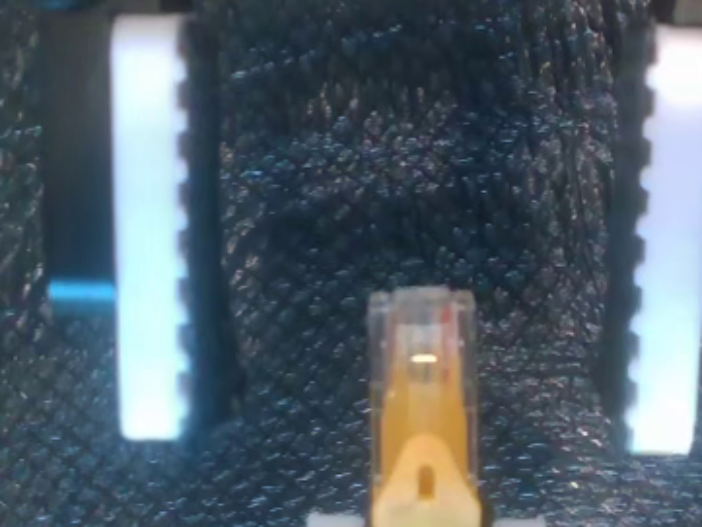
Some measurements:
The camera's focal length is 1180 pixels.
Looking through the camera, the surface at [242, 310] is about 46 cm away.
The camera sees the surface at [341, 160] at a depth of 46 cm.
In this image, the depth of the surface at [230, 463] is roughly 45 cm.
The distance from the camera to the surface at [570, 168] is 46 cm.
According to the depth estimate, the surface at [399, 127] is 46 cm from the camera.
